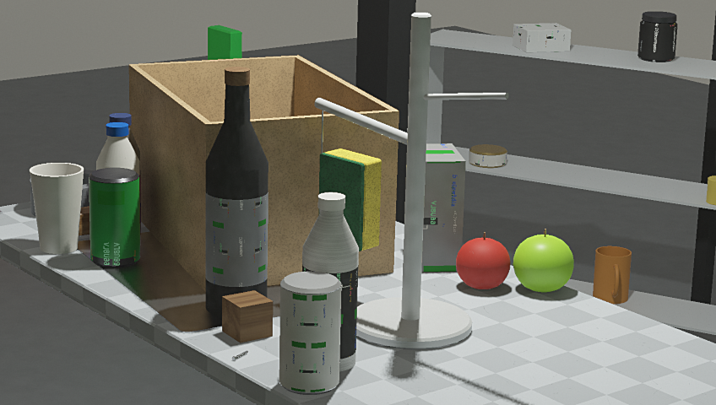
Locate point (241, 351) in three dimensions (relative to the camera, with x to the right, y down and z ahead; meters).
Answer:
(-0.135, 0.172, 1.892)

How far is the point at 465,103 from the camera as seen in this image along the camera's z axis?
6762 mm

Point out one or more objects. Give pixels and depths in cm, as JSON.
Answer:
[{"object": "box", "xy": [442, 207], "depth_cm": 216.0}, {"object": "sponge", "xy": [358, 191], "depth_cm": 199.6}]

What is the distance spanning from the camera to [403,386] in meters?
1.80

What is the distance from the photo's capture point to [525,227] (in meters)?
5.10

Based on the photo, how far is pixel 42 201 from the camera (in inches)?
86.18

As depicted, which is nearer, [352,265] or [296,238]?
[352,265]

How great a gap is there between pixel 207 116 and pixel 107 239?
33.5 centimetres

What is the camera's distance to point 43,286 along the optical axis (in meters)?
4.46

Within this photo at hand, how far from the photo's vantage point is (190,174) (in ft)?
6.89

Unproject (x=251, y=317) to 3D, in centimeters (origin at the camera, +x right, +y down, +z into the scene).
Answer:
(-12.5, 13.5, 191.7)

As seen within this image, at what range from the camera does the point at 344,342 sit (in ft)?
6.01

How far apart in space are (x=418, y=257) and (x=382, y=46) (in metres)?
1.50

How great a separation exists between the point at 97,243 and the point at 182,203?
125 mm

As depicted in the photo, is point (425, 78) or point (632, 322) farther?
point (632, 322)

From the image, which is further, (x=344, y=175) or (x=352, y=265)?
(x=344, y=175)

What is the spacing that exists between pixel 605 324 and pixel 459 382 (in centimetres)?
27.4

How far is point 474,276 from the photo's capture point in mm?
2092
